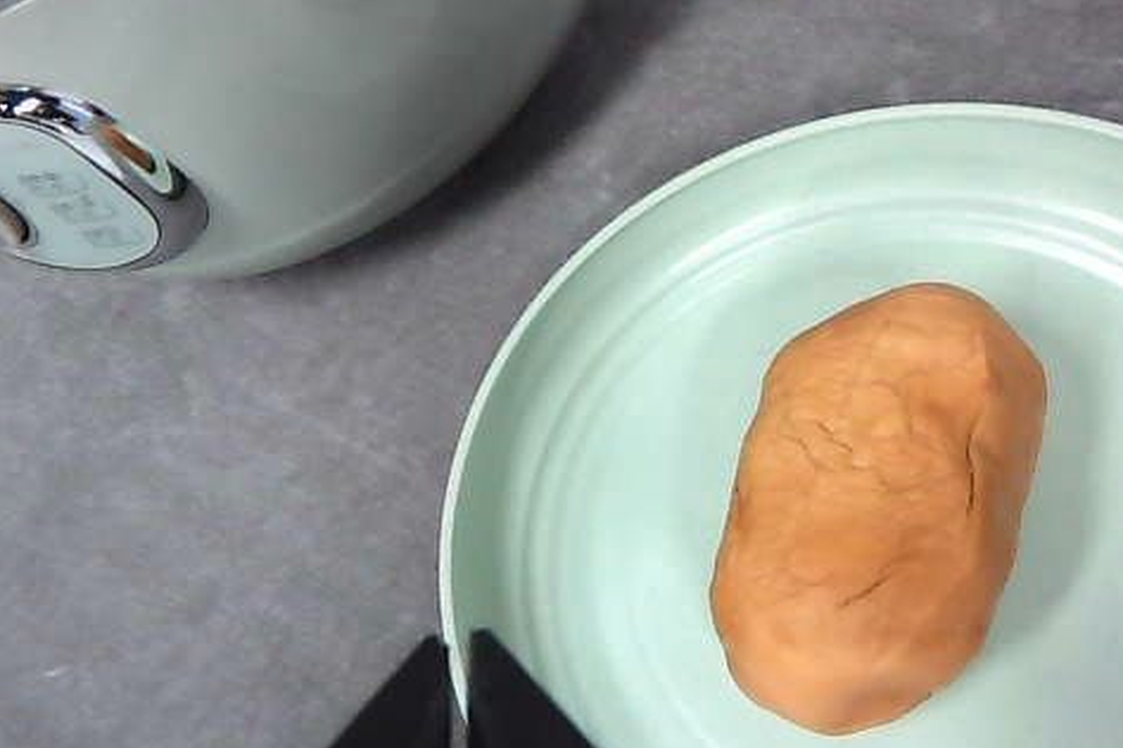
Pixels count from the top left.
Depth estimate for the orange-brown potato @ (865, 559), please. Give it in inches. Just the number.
7.5

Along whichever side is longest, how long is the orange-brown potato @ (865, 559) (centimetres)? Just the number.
8.8

